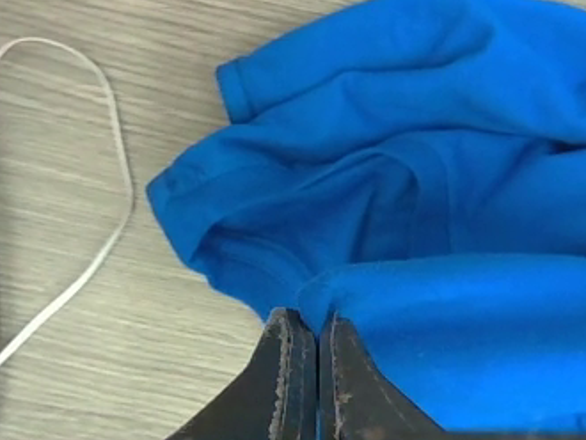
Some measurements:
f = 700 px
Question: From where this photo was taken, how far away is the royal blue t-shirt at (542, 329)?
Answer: 206 mm

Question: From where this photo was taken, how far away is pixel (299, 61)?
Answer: 272 mm

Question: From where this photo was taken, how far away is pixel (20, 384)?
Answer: 301 mm

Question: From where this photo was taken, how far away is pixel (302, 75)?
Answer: 271 mm

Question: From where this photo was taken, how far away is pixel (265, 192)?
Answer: 263 mm

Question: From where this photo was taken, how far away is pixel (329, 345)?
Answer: 117 mm

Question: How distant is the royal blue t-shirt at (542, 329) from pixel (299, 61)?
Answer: 136 mm

